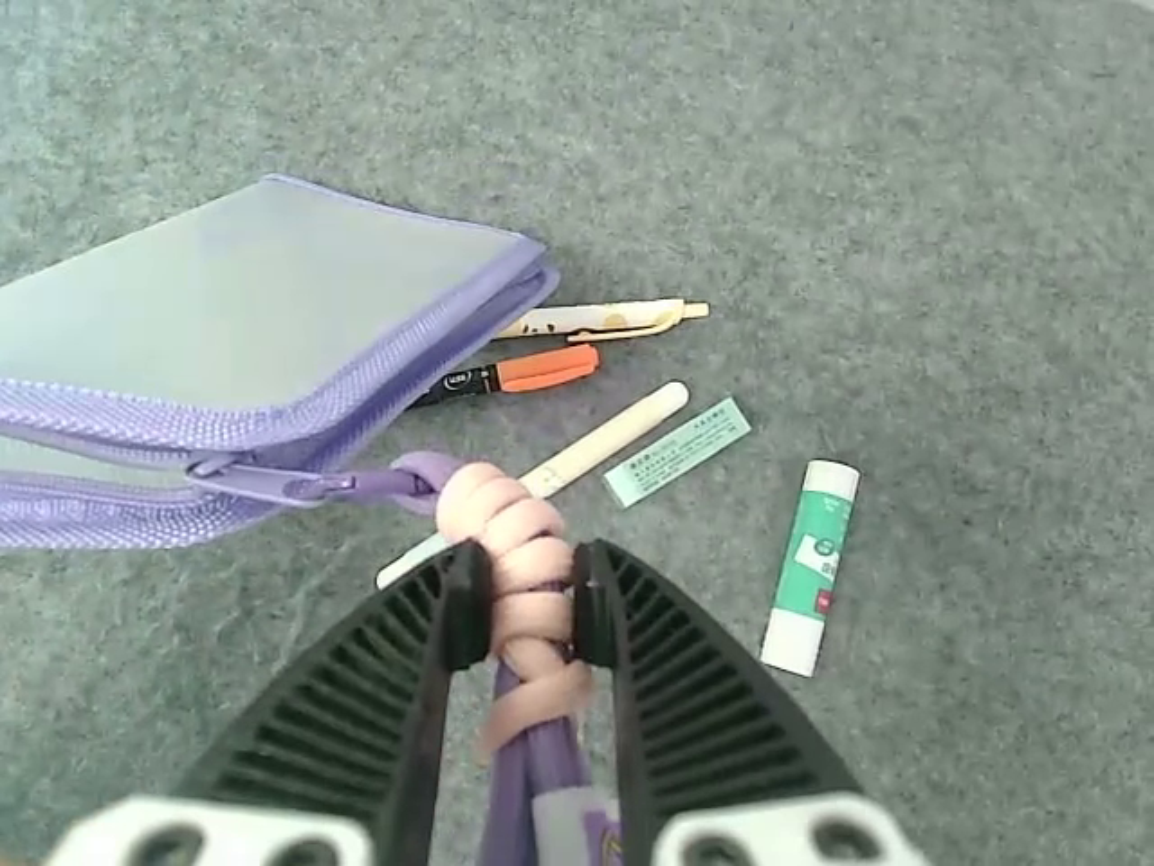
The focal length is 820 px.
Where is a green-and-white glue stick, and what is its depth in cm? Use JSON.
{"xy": [815, 565], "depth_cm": 31.4}
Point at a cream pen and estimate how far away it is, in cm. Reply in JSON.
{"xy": [595, 320], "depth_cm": 33.8}
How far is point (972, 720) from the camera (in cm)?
31.4
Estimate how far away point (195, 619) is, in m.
0.32
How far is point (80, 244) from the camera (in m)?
0.34
